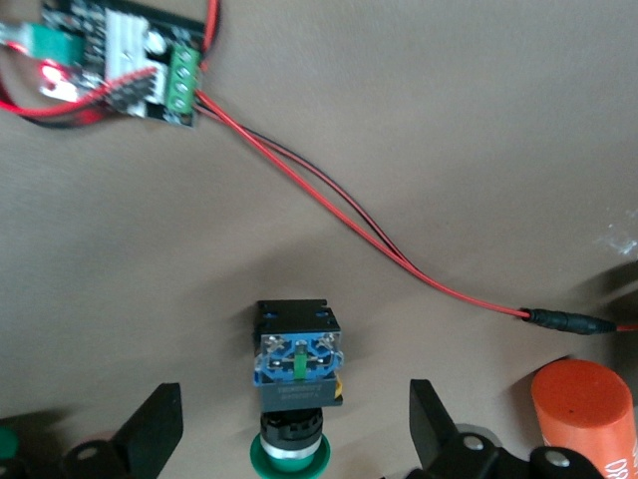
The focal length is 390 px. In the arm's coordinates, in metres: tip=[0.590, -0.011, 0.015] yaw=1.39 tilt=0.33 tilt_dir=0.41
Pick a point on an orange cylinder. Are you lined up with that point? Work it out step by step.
Orange cylinder: pixel (583, 404)
Where the gripper would land: (297, 390)
Offset right in the image ≈ 0.151 m
Offset up in the image ≈ -0.038 m
Image right, in the arm's axes = (cos(yaw), sin(yaw)) = (cos(1.39), sin(1.39)) = (0.180, 0.984)
Image up, in the arm's axes = (-sin(yaw), cos(yaw)) = (-0.984, 0.180)
Move = offset right * image right + offset up * image up = 0.151 * (0.180, 0.984) + (-0.038) * (-0.984, 0.180) = (0.065, 0.142) m
New position = tip + move = (0.590, -0.011) + (0.065, 0.142) = (0.655, 0.131) m
Distance to move = sqrt(0.065^2 + 0.142^2) = 0.156 m
Lined up (within 0.02 m)? 0.156 >= 0.02, so no
